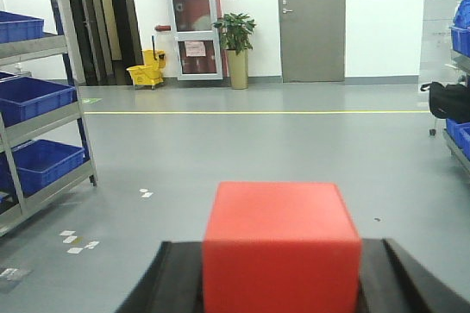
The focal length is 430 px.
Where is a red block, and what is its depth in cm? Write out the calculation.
Position in the image: (282, 242)
Opposite edges: (203, 274), (357, 274)
Apparent size = 357 - 203 = 154 px
Actual size ≈ 3.2 cm
Depth = focal length · actual size / apparent size = 430 · 3.2 / 154 = 8.9 cm
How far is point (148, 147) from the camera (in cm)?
335.9
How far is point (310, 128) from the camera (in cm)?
362.0
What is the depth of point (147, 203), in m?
2.46
